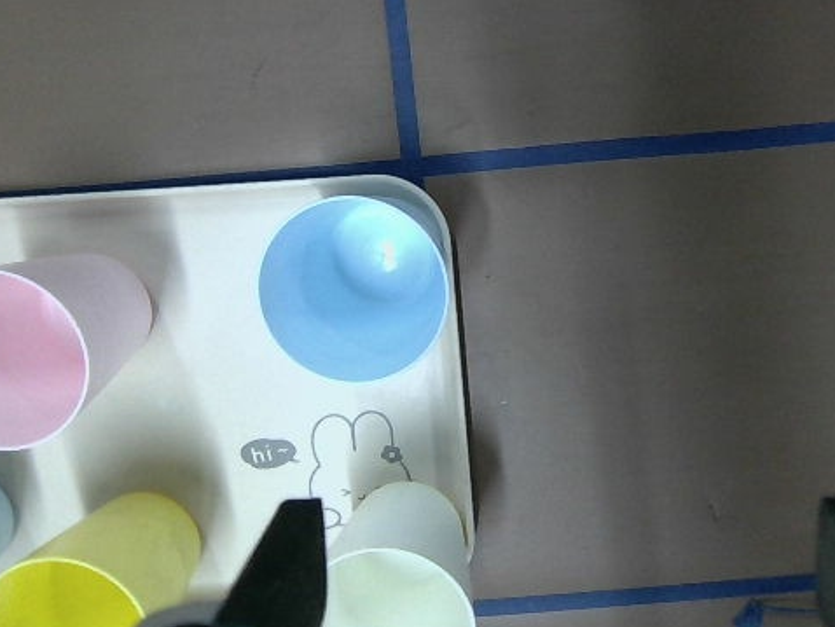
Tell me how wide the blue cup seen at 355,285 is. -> The true width of the blue cup seen at 355,285 is 8.4 cm.
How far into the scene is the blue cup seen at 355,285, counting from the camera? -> The blue cup seen at 355,285 lies at roughly 39.8 cm from the camera.
